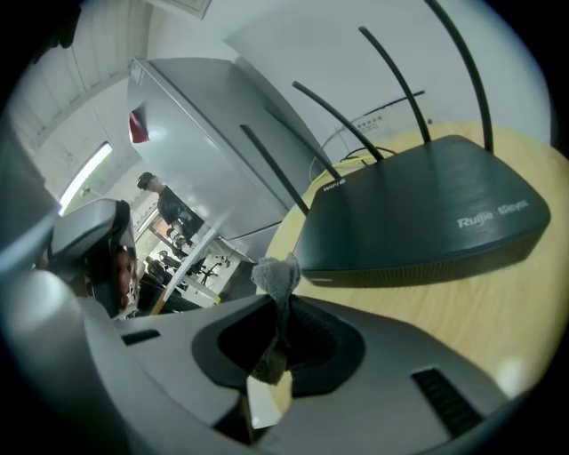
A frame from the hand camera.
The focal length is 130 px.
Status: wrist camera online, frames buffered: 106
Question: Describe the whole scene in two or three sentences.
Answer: A wide-angle camera looks out over a grey gripper towards a light wooden table with a black router on it. Behind the table stands a tall grey cabinet-like unit against pale walls. To the left, a person in a dark cap and dark top is visible in the background, near a bright strip light.

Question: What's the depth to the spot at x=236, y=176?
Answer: 377 mm

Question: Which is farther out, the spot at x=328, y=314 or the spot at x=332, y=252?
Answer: The spot at x=332, y=252

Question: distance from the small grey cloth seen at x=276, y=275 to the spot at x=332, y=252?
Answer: 63 mm

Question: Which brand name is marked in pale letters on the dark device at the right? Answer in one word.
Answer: Ruijie

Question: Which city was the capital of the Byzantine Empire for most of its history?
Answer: Constantinople

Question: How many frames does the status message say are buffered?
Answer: 106 frames

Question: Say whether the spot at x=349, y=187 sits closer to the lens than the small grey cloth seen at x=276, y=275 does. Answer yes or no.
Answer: No

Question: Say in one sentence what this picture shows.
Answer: A gripper holds a small, fuzzy grey piece of material in front of a black router with upright antennas on a light wooden table.

